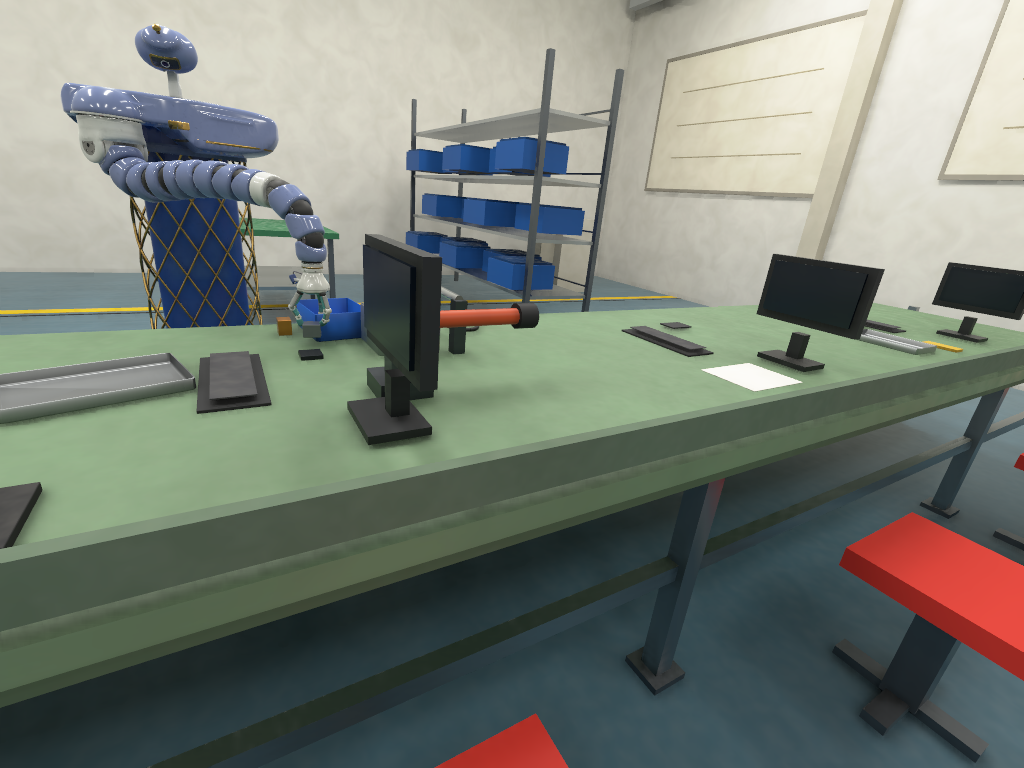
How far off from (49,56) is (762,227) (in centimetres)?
854.1

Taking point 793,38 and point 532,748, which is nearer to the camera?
point 532,748

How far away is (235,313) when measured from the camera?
2.094 m

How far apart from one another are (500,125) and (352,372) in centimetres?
424.0

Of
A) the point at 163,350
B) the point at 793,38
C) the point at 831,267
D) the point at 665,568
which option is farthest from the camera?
the point at 793,38

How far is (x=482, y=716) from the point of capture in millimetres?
1237

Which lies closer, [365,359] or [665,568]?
[665,568]

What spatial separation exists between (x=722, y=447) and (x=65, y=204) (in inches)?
291.59

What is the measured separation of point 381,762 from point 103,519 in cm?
86.8

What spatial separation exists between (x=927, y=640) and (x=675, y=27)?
29.155 ft

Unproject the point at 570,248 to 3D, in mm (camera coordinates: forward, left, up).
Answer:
(7236, -887, 2055)

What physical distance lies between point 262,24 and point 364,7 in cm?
130.0

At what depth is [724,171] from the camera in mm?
6959

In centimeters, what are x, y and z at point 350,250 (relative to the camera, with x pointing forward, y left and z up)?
(714.0, 241.7, 199.8)

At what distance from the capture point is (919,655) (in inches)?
51.24

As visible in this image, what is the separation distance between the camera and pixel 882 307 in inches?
134.44

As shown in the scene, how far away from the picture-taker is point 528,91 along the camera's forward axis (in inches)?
300.65

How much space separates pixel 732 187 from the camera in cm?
687.8

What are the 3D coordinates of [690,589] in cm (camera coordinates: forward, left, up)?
(127.9, -47.8, -55.1)

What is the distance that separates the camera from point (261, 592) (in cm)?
60.2

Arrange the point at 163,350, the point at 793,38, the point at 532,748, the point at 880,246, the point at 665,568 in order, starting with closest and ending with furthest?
the point at 532,748 → the point at 665,568 → the point at 163,350 → the point at 880,246 → the point at 793,38

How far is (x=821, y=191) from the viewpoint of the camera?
5.732 metres

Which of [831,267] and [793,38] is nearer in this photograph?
[831,267]
